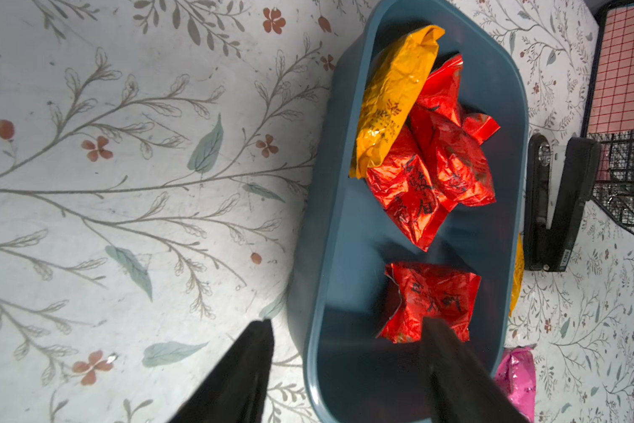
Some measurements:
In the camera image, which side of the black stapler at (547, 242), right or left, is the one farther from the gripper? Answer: right
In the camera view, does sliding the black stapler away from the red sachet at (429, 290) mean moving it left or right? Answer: right
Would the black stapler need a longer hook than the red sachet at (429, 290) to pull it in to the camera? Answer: yes
